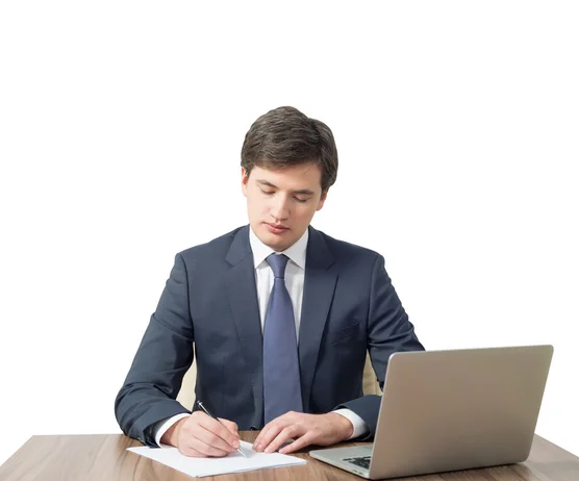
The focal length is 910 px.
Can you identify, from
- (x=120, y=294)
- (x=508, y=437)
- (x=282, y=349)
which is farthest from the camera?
(x=120, y=294)

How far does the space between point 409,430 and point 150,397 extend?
74 cm

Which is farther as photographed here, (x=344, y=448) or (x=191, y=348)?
(x=191, y=348)

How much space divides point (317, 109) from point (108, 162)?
97 centimetres

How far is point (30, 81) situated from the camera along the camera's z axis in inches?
161

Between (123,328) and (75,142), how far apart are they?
0.87 metres

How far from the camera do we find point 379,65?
14.0 ft

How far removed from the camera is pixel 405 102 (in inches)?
169

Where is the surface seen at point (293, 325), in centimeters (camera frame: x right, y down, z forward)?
(1, 24, 262)

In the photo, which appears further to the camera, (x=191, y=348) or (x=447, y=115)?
(x=447, y=115)

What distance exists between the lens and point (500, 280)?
14.2 ft

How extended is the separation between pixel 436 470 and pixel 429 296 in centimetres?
235

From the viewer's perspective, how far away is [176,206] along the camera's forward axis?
4120mm

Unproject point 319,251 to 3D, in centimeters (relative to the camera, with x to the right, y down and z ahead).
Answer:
(9, 3, 273)

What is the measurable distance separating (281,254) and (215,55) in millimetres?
1758

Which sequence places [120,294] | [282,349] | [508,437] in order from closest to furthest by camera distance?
[508,437], [282,349], [120,294]

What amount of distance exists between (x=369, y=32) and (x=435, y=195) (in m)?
0.82

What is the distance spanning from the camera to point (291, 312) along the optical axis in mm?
2611

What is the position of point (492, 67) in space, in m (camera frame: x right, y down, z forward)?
(0.96, -0.82, 4.32)

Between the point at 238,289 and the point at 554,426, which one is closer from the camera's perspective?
the point at 238,289

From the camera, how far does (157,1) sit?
13.5 ft

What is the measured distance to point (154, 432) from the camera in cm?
219

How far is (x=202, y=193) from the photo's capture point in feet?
13.5
